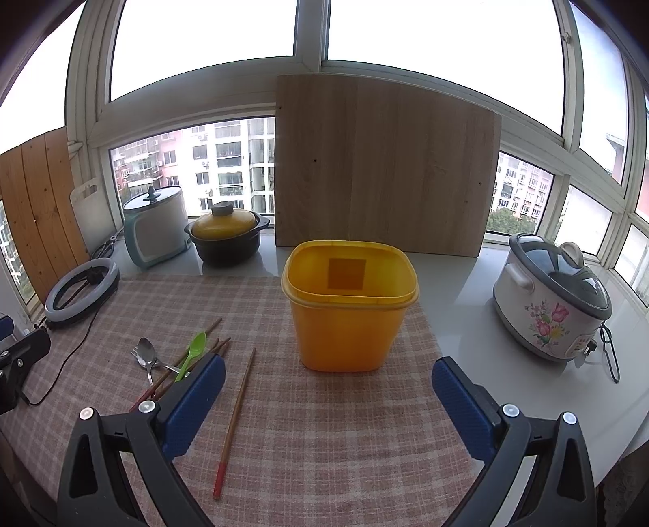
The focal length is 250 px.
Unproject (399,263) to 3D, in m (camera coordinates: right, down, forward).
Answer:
(0.093, -0.024, 0.309)

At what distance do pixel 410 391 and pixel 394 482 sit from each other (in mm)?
128

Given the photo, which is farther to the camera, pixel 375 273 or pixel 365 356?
pixel 375 273

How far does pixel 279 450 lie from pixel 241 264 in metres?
0.395

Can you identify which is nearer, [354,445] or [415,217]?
[354,445]

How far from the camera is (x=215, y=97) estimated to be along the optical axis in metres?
0.424

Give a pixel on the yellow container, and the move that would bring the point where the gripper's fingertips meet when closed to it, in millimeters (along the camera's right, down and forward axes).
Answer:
(349, 307), offset (20, -13, 102)

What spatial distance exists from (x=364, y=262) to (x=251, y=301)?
21.8 cm

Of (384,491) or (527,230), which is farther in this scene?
(527,230)

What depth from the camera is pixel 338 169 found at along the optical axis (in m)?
0.508

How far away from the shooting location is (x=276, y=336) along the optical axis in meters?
0.371

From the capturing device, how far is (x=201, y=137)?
0.541 m

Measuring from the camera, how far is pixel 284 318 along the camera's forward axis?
403 millimetres

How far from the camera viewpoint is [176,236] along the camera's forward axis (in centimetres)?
52.6

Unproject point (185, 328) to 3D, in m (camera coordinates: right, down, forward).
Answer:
(-0.236, 0.077, 0.366)

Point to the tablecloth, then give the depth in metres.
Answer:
(325, 426), 0.260 metres

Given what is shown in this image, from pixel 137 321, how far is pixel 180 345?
0.128 metres

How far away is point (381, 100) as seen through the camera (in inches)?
16.77

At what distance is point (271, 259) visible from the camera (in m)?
0.548
